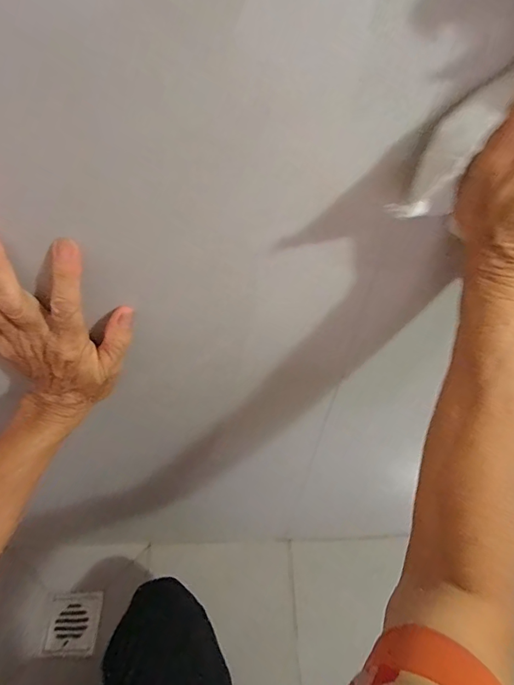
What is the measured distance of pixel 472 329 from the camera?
0.245 metres

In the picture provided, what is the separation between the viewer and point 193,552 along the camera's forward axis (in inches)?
33.06

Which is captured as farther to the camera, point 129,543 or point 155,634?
point 129,543

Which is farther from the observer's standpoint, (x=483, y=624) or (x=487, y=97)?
(x=483, y=624)

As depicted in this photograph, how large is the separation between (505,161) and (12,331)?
0.310 meters

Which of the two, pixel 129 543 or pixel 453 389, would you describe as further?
pixel 129 543

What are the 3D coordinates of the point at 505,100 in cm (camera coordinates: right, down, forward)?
(10.9, -10.6, 18.9)

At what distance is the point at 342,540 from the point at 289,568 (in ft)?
0.381

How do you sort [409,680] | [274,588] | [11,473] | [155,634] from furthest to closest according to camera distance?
1. [274,588]
2. [155,634]
3. [11,473]
4. [409,680]

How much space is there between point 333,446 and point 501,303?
0.653 metres

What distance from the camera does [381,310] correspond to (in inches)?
12.83

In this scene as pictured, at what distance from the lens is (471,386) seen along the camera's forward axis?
250 mm

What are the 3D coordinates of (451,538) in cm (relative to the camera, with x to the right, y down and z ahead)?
(11.4, 11.5, 25.4)

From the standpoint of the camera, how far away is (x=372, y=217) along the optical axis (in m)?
0.256

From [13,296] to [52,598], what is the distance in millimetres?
714

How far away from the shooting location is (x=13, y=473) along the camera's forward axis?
0.326 metres

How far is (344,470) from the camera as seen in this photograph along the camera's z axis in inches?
32.73

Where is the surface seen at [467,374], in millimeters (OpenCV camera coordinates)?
(123, 19, 253)

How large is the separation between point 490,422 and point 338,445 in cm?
61.7

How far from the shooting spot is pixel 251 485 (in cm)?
87.5

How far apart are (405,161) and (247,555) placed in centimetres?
80.1

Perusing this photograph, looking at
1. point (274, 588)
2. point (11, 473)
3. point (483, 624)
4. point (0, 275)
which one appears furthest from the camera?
point (274, 588)

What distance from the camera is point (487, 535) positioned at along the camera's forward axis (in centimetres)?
24.3
